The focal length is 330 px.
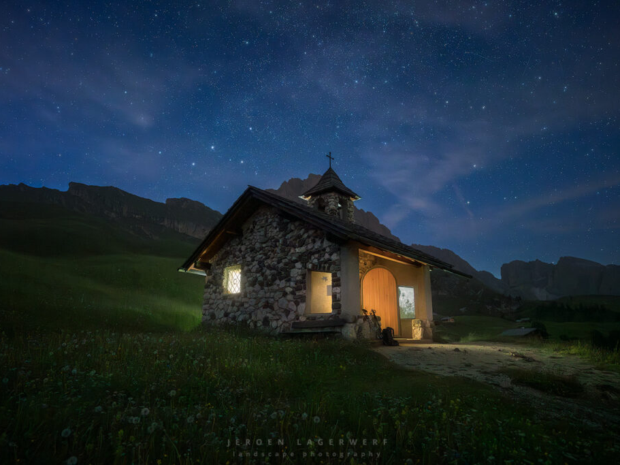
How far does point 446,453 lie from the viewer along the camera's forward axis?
10.1 feet

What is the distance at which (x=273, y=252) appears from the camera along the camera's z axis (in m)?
13.9

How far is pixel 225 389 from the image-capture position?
4.65m

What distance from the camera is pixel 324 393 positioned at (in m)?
4.88

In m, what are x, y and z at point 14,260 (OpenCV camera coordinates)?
(-20.54, 1.96, 22.65)

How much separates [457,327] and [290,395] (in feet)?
64.0

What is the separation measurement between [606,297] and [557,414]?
59466 millimetres

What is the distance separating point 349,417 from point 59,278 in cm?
2312

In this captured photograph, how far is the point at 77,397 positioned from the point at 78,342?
4902mm

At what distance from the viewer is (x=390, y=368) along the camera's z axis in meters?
6.80

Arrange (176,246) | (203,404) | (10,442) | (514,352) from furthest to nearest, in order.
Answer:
(176,246), (514,352), (203,404), (10,442)

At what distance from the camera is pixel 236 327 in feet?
45.6

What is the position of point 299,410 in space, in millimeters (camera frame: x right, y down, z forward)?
(-129, 2101, 3876)

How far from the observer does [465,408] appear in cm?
435

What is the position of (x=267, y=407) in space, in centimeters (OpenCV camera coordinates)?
(-51, 208, 389)

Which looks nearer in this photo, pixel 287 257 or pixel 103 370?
pixel 103 370

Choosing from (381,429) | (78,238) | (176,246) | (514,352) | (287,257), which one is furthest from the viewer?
(176,246)

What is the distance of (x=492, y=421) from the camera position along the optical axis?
13.3 ft

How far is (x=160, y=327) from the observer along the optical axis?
15188 millimetres

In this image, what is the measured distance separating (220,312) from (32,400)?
490 inches

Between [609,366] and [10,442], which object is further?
[609,366]

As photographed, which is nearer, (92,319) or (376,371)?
(376,371)

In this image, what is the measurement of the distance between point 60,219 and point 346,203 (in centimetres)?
5350
